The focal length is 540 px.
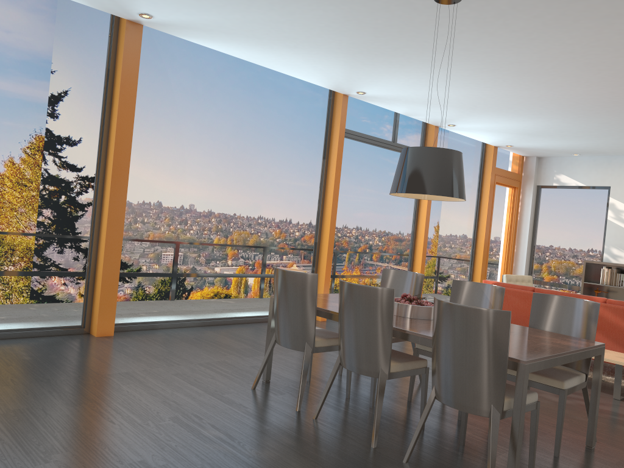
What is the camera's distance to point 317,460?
3.03 meters

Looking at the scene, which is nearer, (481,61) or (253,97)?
(481,61)

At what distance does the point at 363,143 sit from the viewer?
807 centimetres

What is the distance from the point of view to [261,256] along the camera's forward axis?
22.7ft

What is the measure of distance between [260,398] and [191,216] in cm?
279

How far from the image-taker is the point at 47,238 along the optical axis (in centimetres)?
515

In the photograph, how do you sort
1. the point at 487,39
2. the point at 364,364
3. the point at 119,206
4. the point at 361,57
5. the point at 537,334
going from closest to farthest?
the point at 364,364 → the point at 537,334 → the point at 487,39 → the point at 119,206 → the point at 361,57

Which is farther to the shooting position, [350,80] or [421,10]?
[350,80]

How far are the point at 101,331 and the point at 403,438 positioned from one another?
330cm

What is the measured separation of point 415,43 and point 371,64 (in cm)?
87

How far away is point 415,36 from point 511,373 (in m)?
3.10

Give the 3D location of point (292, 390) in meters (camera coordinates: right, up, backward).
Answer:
(-0.16, -1.27, -4.25)

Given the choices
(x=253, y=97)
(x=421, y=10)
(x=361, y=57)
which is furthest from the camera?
(x=253, y=97)

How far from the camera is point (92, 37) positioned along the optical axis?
209 inches

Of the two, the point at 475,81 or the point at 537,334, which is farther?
the point at 475,81

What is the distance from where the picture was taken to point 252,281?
6.85 meters

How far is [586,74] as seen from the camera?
562 centimetres

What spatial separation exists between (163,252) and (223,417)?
2.84 metres

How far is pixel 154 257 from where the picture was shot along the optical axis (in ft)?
19.4

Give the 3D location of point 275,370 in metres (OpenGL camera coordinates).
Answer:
(-0.32, -1.25, -4.76)

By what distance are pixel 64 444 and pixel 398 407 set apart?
2.31 m

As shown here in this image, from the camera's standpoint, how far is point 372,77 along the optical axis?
6.50m

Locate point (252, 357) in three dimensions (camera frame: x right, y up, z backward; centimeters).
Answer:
(-57, -122, -515)
